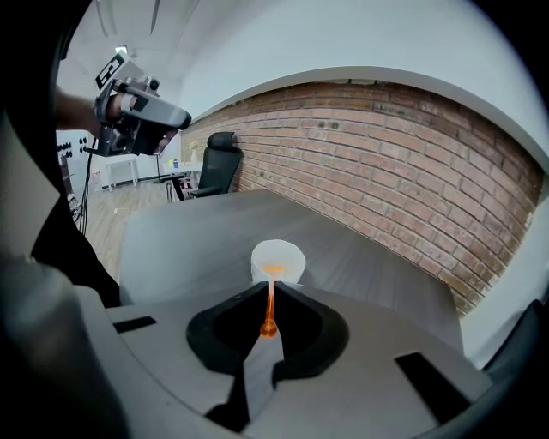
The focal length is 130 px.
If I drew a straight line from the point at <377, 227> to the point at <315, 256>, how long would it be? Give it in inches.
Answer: about 13.5 inches
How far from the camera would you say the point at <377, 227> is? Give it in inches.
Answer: about 18.6 inches
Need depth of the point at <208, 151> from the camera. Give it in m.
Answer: about 1.121 metres
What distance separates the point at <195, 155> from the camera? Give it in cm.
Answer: about 152.0 centimetres
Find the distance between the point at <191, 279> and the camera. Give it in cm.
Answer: about 23.5 centimetres
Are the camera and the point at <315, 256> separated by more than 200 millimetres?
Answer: yes
